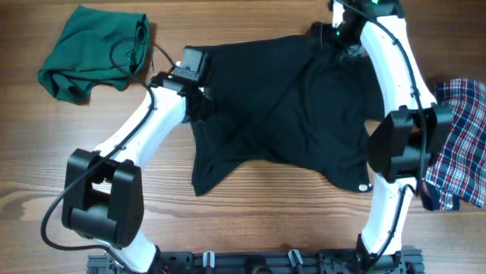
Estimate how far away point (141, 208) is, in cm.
49.0
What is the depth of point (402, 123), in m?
0.496
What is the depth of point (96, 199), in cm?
47.2
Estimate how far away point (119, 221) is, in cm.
45.0
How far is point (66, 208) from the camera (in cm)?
45.9
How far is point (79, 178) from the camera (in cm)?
44.5
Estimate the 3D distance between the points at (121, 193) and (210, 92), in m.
0.392
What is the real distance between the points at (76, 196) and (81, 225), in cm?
4.2
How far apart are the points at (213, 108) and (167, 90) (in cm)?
20.9
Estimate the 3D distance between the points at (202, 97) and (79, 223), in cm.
36.4
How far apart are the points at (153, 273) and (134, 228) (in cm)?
26.2
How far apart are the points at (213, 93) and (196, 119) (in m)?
0.071
